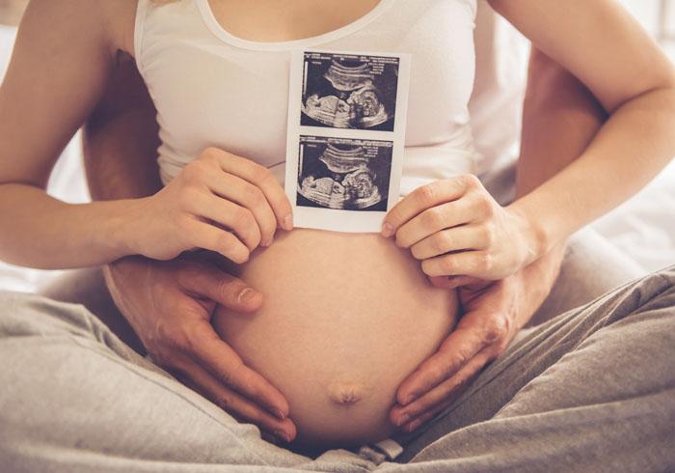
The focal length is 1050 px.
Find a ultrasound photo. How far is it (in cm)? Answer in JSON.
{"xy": [349, 91], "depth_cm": 102.9}
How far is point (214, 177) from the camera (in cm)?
102.9
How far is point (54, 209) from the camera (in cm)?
115.7
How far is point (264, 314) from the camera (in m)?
1.073
